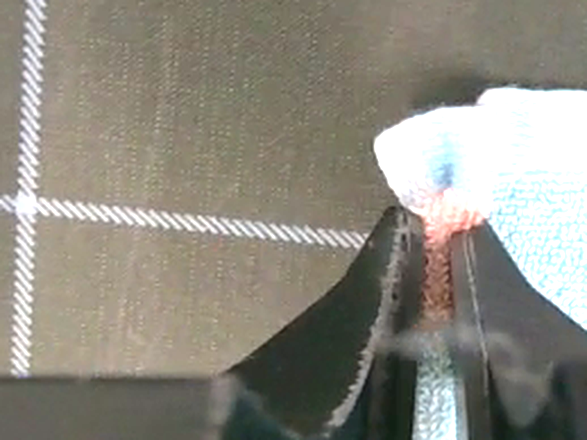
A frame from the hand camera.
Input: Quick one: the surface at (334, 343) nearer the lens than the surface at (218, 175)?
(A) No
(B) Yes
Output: (B) Yes
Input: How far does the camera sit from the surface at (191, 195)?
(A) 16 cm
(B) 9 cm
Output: (A) 16 cm
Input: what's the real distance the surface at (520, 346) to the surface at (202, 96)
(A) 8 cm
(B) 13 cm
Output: (A) 8 cm
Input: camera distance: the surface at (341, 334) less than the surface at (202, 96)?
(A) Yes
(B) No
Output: (A) Yes
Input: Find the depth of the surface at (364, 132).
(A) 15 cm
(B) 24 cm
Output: (A) 15 cm
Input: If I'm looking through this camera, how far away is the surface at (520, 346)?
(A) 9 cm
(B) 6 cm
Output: (A) 9 cm
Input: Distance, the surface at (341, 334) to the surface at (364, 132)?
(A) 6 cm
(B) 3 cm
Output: (A) 6 cm
